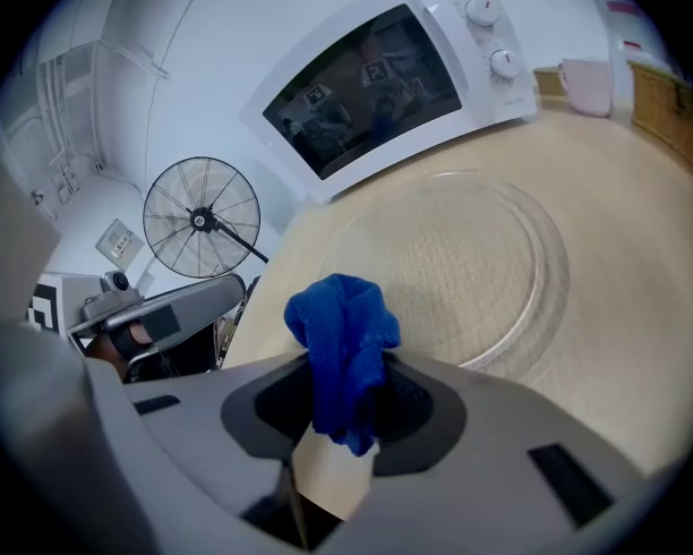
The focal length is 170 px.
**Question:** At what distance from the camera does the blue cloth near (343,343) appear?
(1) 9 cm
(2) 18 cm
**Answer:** (1) 9 cm

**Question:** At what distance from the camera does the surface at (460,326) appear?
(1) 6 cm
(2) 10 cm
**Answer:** (2) 10 cm

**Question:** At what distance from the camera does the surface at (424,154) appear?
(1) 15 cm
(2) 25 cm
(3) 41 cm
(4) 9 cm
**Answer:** (2) 25 cm

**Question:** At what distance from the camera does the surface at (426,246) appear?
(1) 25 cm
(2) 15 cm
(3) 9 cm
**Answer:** (2) 15 cm

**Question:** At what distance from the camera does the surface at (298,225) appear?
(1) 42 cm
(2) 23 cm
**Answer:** (1) 42 cm

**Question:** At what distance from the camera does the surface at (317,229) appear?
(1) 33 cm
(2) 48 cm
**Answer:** (1) 33 cm

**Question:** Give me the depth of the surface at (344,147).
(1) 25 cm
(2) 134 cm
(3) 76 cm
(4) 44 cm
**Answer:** (1) 25 cm

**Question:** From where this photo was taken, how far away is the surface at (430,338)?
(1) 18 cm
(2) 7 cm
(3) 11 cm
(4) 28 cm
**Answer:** (3) 11 cm

